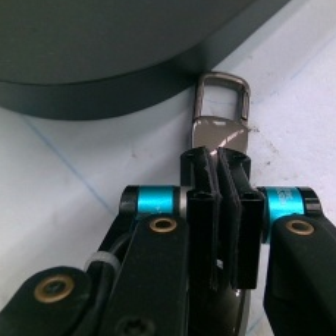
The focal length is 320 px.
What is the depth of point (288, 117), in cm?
12.9
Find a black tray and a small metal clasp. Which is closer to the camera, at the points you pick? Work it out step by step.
Black tray: at (62, 50), depth ~ 12.7 cm
Small metal clasp: at (221, 127), depth ~ 10.3 cm
Depths: 10.3 < 12.7
Closer to the camera: small metal clasp
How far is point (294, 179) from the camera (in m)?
0.123
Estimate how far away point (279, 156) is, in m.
0.125
